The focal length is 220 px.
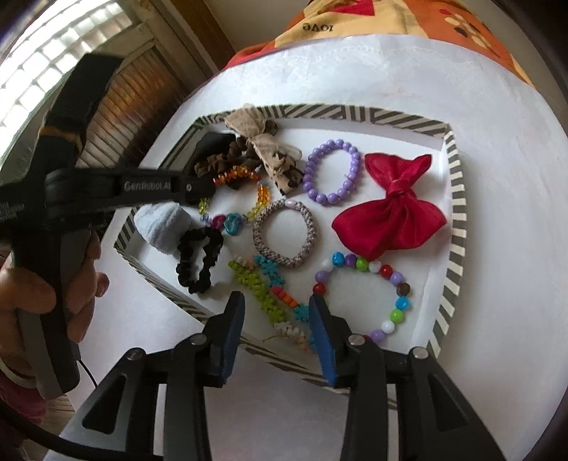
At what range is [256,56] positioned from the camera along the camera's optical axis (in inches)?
10.75

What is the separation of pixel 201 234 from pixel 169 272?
5.9 cm

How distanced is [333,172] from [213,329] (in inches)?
6.71

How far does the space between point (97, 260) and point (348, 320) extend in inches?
16.11

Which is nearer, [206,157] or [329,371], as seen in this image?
[329,371]

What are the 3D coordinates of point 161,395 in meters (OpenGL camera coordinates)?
(-0.115, -0.156, -0.159)

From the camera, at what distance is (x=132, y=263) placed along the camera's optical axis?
0.21 metres

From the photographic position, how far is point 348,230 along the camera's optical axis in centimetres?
14.8

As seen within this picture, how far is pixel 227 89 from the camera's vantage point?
0.991ft

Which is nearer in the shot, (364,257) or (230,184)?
(364,257)

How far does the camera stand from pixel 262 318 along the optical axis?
16.1cm

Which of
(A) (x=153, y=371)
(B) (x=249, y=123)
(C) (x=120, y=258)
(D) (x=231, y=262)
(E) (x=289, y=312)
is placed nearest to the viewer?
(A) (x=153, y=371)

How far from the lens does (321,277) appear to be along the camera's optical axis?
15.2 cm

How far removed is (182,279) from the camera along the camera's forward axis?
19.2cm

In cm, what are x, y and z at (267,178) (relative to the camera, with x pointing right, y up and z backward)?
(-0.7, 6.5, -21.8)

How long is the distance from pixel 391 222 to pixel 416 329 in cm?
7.7

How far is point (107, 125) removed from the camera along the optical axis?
336mm
